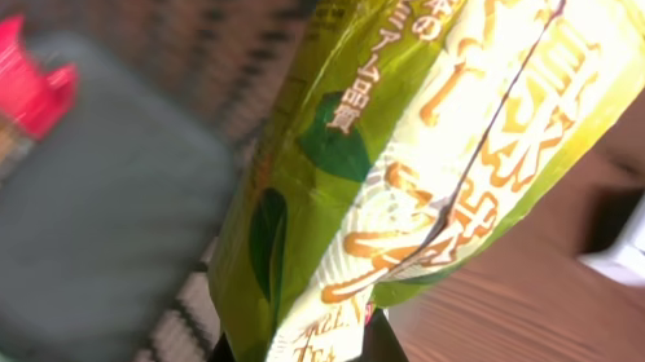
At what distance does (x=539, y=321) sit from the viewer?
549 millimetres

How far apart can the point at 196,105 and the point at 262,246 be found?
31.3 cm

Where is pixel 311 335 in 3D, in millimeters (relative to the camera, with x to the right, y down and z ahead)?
(-2, 27, 72)

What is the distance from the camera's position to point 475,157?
71 mm

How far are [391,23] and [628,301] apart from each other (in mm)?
715

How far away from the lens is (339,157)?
0.07 m

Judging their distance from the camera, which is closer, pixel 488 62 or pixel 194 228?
pixel 488 62

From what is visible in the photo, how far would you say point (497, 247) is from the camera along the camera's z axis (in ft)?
1.76

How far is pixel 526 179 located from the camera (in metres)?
0.08

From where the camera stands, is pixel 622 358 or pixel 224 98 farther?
pixel 622 358

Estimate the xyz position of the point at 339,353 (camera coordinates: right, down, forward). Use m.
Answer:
(0.003, 0.031, 0.075)

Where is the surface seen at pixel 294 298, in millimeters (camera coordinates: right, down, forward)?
(-5, 20, 70)

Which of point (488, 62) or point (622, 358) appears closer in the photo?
point (488, 62)

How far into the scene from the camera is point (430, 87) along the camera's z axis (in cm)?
6.7

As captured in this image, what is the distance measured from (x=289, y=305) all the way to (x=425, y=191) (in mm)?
29

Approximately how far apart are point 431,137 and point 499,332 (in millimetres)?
531

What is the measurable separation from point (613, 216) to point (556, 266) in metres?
0.13

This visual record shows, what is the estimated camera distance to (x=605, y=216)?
613 millimetres

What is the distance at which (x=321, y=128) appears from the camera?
73 millimetres

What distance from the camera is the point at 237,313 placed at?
78mm

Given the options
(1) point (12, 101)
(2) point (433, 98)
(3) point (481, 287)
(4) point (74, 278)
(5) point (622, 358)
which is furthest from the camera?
(5) point (622, 358)

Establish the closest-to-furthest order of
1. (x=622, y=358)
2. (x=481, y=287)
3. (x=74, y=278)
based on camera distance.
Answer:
(x=74, y=278) → (x=481, y=287) → (x=622, y=358)
